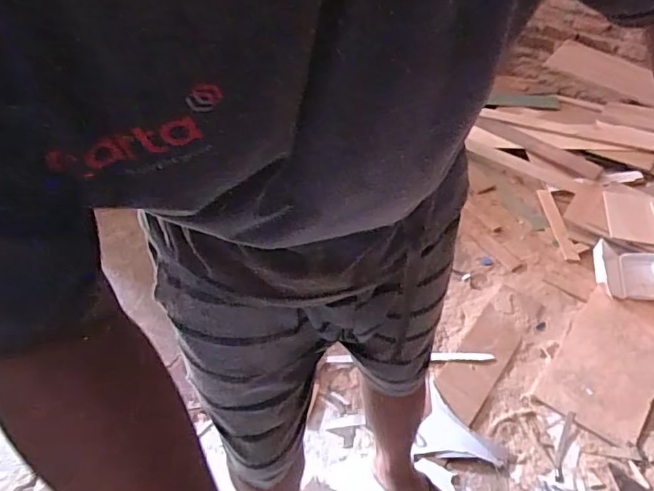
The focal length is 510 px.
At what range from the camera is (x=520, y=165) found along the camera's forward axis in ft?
6.242

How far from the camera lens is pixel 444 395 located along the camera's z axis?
1.237 metres

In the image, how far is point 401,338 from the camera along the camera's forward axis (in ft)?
2.096

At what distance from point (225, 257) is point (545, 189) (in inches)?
62.32

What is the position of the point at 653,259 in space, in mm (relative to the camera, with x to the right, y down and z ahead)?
(1016, 44, 1484)

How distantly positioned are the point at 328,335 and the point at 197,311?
0.160 m

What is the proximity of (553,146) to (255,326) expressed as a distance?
170.7 cm

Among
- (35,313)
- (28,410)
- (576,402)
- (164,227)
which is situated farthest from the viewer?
(576,402)

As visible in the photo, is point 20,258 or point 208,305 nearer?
point 20,258

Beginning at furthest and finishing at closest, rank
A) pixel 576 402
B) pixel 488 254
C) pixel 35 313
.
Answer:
pixel 488 254 → pixel 576 402 → pixel 35 313

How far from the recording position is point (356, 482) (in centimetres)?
111.6

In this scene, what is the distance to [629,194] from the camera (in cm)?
166.4

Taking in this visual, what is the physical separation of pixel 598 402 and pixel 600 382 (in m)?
0.060

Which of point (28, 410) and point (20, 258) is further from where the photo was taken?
point (20, 258)

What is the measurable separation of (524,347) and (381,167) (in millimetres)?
1175

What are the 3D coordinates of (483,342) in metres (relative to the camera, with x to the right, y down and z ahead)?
(0.431, 0.266, 1.365)

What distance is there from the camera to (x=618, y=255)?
1506 mm

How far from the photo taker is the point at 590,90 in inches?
79.95

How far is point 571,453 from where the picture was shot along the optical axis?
113.6 centimetres

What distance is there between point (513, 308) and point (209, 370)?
107.3cm

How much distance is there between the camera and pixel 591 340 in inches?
53.30

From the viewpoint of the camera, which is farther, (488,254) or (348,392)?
(488,254)

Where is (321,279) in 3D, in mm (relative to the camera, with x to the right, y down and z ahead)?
(-4, 36, 556)
